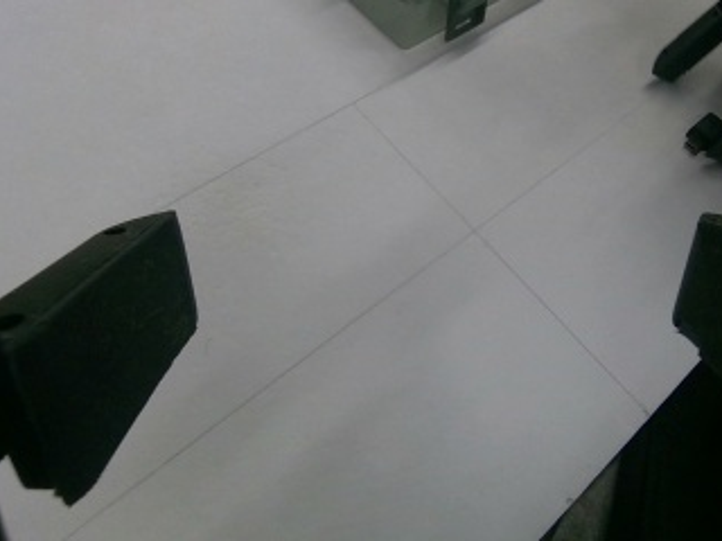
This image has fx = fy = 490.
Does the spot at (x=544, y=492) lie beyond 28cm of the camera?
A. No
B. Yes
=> A.
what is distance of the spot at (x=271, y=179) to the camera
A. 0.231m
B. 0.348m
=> A.
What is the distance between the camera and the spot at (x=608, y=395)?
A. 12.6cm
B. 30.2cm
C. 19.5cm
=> C.
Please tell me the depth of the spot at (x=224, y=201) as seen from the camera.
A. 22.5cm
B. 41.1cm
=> A.
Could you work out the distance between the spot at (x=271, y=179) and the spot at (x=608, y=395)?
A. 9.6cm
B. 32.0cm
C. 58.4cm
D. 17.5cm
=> D.
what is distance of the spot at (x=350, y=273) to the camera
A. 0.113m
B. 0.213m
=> B.
